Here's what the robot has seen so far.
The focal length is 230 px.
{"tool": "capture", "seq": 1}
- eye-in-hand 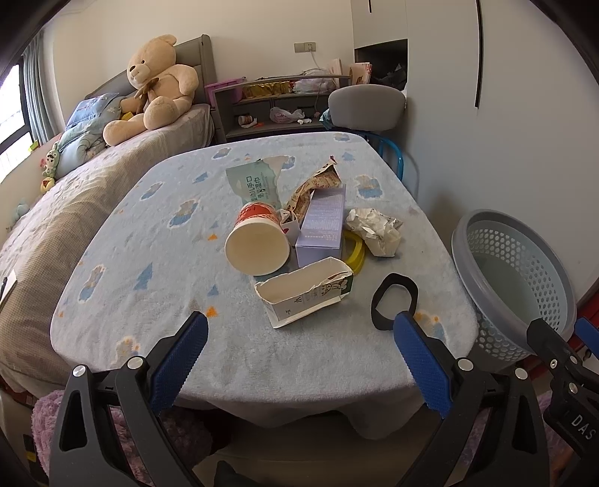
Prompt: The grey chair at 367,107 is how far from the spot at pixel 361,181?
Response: 65.3 cm

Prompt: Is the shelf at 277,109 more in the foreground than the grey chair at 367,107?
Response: no

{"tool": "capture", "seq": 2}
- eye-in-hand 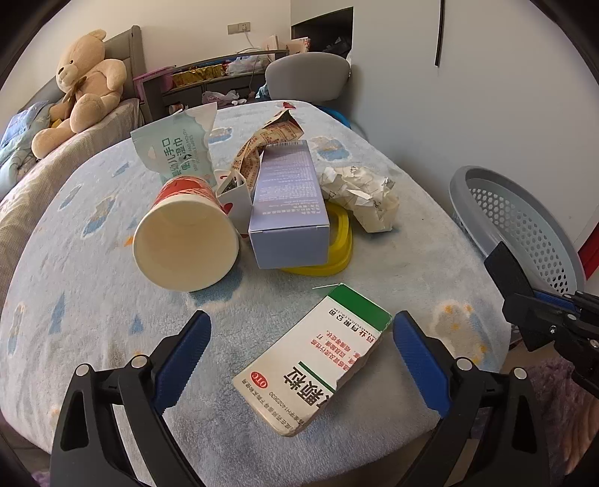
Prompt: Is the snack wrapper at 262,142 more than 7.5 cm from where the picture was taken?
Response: yes

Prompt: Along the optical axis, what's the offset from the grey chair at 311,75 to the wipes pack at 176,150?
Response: -54.5 cm

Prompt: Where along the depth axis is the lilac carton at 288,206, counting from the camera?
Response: 13.2 cm

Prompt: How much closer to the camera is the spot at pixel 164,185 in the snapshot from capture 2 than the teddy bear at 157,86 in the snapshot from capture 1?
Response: 86.5 cm

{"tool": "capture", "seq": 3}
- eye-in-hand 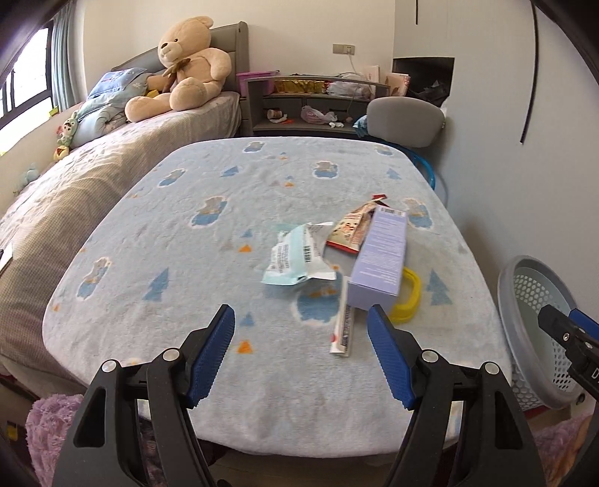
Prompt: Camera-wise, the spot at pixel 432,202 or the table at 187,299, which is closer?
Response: the table at 187,299

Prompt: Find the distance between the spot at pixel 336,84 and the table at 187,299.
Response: 167.3 cm

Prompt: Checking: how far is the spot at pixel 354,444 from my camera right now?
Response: 13.6 cm

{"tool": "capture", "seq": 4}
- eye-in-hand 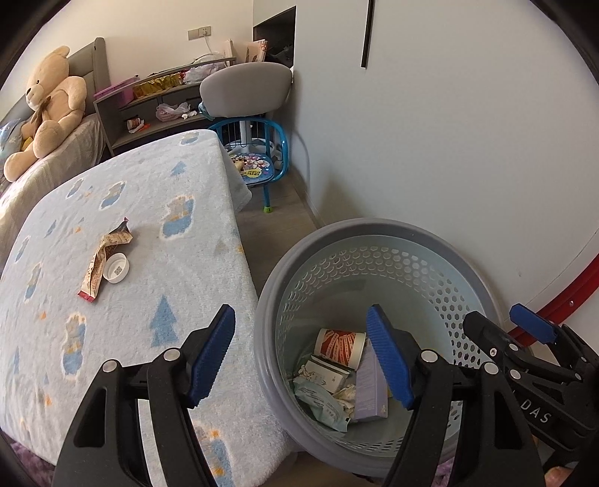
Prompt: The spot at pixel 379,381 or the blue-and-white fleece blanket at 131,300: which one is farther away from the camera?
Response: the spot at pixel 379,381

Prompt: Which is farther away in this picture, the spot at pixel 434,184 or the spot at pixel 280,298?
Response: the spot at pixel 434,184

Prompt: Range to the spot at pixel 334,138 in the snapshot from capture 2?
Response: 32.9 cm

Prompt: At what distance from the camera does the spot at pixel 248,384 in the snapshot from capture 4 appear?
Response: 16.5 cm

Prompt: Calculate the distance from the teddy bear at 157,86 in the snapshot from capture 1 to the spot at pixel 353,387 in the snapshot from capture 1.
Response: 185.5 cm

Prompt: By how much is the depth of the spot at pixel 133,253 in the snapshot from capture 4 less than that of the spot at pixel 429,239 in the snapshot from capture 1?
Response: 5.0 cm

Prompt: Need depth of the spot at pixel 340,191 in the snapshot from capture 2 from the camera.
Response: 16.6 cm

